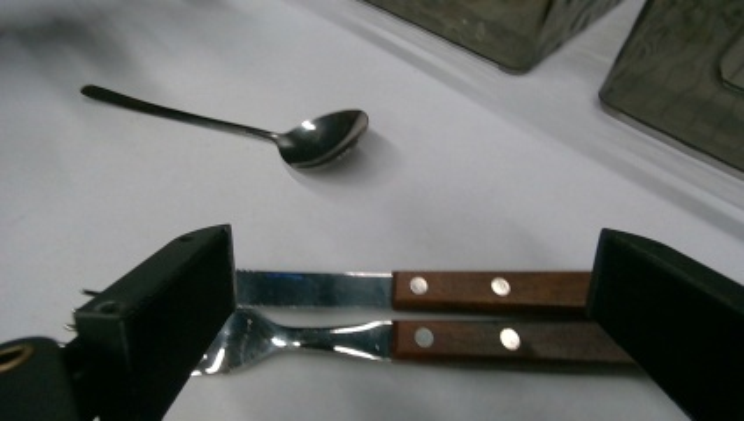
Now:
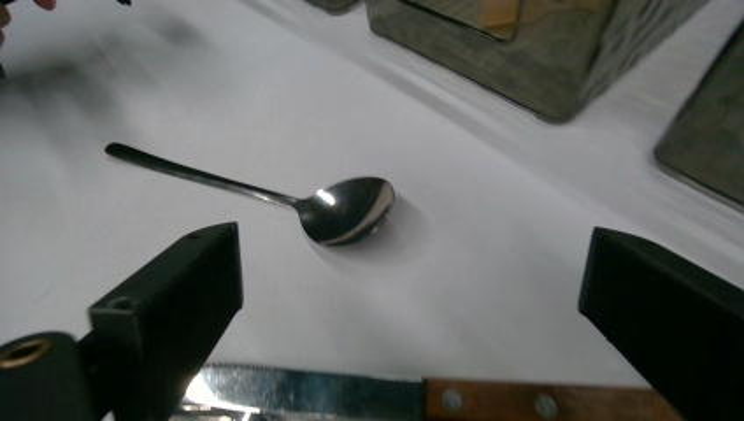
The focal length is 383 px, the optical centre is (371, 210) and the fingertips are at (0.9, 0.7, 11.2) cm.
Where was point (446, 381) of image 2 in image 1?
[413, 272]
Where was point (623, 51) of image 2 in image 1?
[574, 10]
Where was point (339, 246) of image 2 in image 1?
[315, 166]
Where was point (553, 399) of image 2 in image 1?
[507, 281]
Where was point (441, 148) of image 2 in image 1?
[411, 92]
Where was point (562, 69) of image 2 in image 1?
[521, 28]
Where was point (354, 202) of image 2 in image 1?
[331, 130]
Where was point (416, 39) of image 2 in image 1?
[391, 1]
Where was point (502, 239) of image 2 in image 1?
[466, 165]
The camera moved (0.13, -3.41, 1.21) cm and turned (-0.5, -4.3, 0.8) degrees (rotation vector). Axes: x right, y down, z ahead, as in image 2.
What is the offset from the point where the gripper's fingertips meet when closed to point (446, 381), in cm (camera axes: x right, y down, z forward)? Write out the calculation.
Same point in image 1: (413, 272)
Lens distortion: small
Without the rotation = (413, 272) rotated by (0.5, 4.3, -0.8) degrees = (443, 268)
Shift in y = 268 - 381 = -113 px
Pixels from centre = 268 - 210 = 58 px
Depth = (focal length * move down - pixels from centre * move ahead) / shift = (383 * (-3.41) - 58 * 1.21) / (-113) = (-1306.03 - 70.18) / (-113) = -1376.21 / (-113) = 12.2 cm
Right of the camera = (x - centre x) * depth / focal length = (446 - 371) * 12.2 / 383 = 2.4 cm
Down from the camera = (y - centre y) * depth / focal length = (381 - 210) * 12.2 / 383 = 5.4 cm
Offset = (right, down, depth) - fingertips = (2.4, 5.4, 12.2) - (0.9, 0.7, 11.2) = (1.5, 4.7, 1.0) cm
Would the fingertips close on that exact spot? no
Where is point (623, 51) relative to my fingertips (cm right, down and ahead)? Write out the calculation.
Same point in image 1: (574, 10)
Lens distortion: small
Without the rotation = (574, 10) rotated by (0.5, 4.3, -0.8) degrees = (610, -6)
Shift in y = -6 - 51 = -57 px
Pixels from centre = -6 - 210 = -216 px
Depth = (focal length * move down - pixels from centre * move ahead) / shift = (383 * (-3.41) - (-216) * 1.21) / (-57) = (-1306.03 - (-261.36)) / (-57) = -1044.67 / (-57) = 18.3 cm
Right of the camera ~ 12.2 cm
Down from the camera ~ -7.7 cm
Offset = (right, down, depth) - fingertips = (12.2, -7.7, 18.3) - (0.9, 0.7, 11.2) = (11.3, -8.4, 7.1) cm
Would the fingertips close on that exact spot? no
